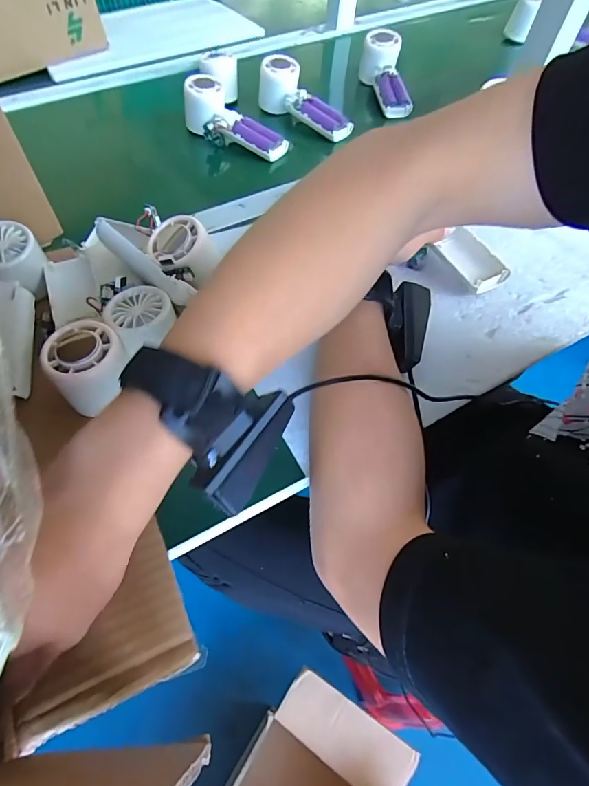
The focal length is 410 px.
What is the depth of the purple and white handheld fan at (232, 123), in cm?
56.4
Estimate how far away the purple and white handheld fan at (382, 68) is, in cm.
63.8
